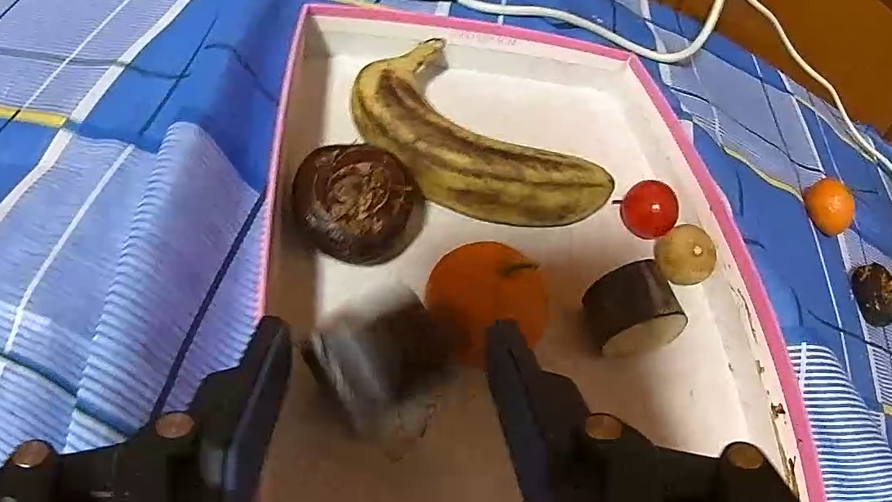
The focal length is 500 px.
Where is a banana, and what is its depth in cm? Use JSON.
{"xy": [496, 181], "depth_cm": 17.8}
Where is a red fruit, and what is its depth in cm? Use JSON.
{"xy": [650, 207], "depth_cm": 19.1}
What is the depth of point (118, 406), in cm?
10.8
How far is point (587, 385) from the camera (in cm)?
15.6
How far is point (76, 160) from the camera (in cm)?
18.5
